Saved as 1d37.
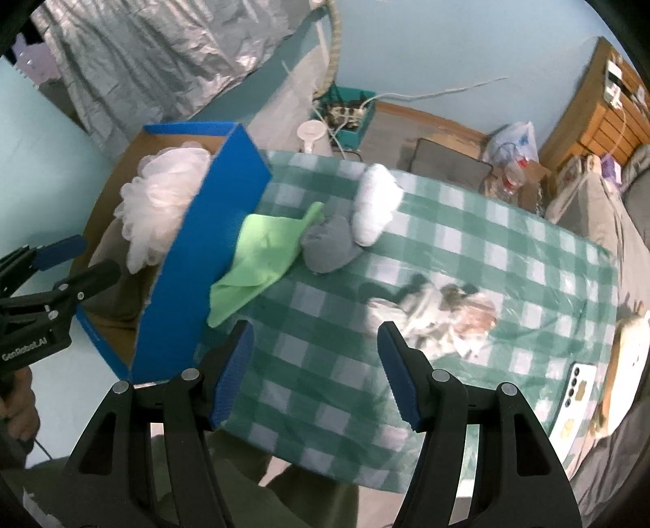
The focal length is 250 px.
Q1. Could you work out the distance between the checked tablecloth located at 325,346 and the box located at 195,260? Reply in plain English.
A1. I get 6.5 in.

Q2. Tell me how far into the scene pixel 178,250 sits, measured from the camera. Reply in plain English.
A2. 8.3 in.

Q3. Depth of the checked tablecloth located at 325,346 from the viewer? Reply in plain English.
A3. 10.3 in, roughly.

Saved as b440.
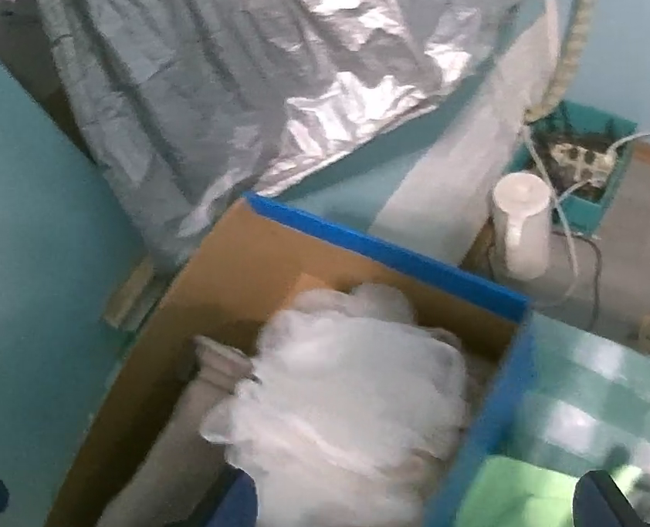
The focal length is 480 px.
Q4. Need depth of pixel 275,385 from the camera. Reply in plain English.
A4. It's 9.4 in away.

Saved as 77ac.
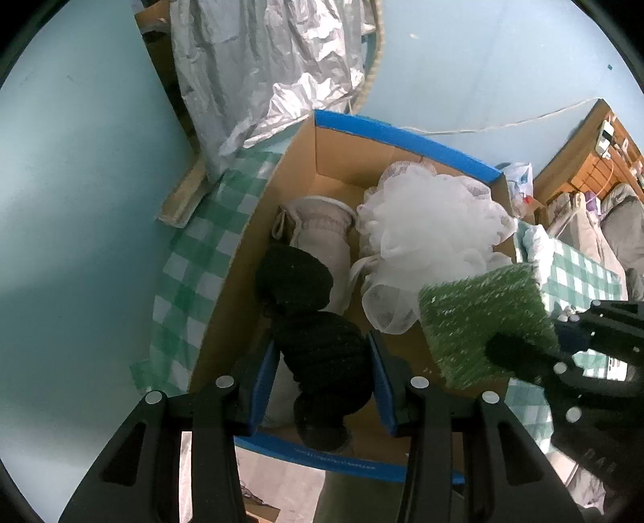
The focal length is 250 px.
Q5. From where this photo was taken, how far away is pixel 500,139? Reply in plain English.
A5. Roughly 35.6 in.

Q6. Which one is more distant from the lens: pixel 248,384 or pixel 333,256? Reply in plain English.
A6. It would be pixel 333,256.

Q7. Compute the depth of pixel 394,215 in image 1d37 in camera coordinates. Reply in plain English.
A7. It's roughly 11.2 in from the lens.

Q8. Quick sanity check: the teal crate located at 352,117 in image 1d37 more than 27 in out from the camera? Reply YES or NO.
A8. YES.

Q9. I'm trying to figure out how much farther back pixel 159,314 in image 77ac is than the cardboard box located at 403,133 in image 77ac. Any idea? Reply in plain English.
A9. Close to 1.6 in.

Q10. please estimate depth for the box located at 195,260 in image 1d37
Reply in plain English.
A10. Its depth is about 9.5 in.

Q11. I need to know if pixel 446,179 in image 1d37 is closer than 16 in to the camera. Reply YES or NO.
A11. NO.

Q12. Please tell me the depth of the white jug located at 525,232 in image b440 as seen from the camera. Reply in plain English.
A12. I'd estimate 35.9 in.

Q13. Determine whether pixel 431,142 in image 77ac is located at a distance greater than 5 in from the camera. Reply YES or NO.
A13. YES.

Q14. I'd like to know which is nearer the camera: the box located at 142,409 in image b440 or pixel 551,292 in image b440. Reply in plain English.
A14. That would be the box located at 142,409 in image b440.

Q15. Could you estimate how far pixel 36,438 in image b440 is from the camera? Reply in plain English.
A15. Maybe 16.5 in.

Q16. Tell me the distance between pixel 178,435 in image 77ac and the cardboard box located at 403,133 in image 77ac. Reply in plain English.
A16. About 11.2 in.

